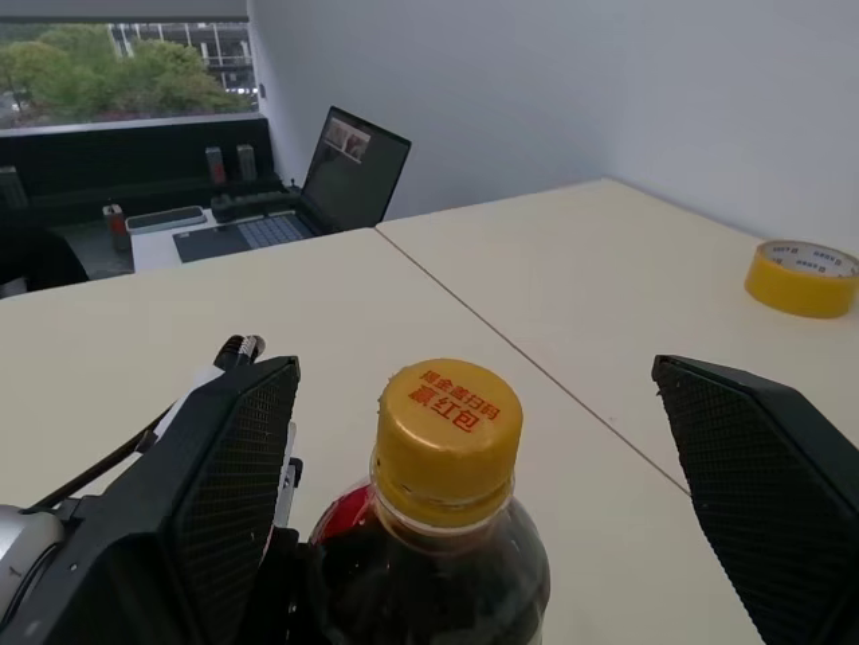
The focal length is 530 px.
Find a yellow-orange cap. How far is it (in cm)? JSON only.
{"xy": [446, 423], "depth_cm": 9.1}
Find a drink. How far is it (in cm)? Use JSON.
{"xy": [443, 579], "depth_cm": 10.2}
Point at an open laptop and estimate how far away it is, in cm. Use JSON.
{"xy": [352, 167], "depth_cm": 96.7}
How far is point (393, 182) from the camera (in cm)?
87.8
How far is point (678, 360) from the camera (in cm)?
9.7
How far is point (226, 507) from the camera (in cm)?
6.8
